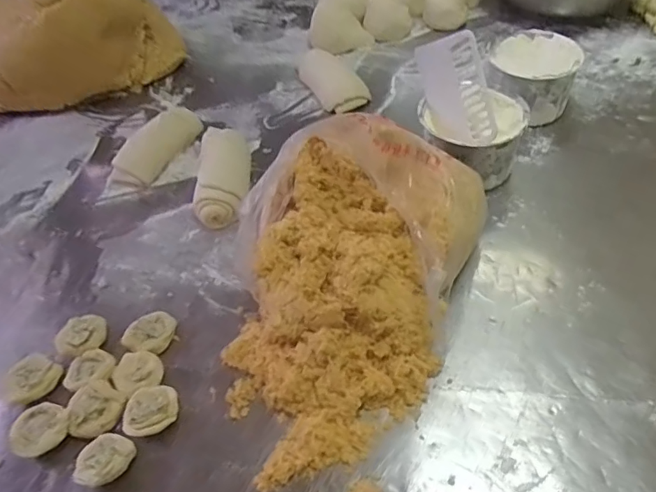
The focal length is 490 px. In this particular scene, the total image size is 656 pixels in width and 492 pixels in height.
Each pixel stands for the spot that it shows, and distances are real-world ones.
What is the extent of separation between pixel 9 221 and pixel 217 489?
1.728 ft

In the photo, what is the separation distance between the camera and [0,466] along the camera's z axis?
525mm

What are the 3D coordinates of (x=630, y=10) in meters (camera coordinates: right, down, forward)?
(0.660, -0.510, 1.029)

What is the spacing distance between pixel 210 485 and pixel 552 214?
1.762ft

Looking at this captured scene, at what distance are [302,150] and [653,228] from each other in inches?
18.56

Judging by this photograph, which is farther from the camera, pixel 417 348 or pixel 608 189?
pixel 608 189

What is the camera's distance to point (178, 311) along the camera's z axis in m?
0.637

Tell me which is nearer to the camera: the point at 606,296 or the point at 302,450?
the point at 302,450

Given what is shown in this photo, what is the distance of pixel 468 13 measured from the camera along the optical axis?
3.415ft

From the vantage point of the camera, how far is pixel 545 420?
0.463 m

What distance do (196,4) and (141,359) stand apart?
894 millimetres

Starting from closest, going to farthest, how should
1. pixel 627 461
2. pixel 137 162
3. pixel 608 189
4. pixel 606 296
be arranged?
pixel 627 461
pixel 606 296
pixel 608 189
pixel 137 162

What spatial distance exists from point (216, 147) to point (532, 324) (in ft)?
1.688

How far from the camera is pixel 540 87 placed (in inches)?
28.95

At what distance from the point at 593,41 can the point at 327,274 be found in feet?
2.617

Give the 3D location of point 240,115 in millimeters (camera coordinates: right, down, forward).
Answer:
(-138, -215, 901)

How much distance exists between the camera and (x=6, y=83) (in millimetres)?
909

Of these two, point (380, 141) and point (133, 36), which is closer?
point (380, 141)

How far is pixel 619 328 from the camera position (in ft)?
1.690

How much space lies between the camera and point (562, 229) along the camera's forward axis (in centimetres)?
63.0

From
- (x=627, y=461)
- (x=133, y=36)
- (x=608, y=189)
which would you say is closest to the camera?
(x=627, y=461)

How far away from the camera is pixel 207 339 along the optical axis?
1.965 feet

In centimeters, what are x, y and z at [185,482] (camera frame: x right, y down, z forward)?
(-13.4, 23.0, 48.4)
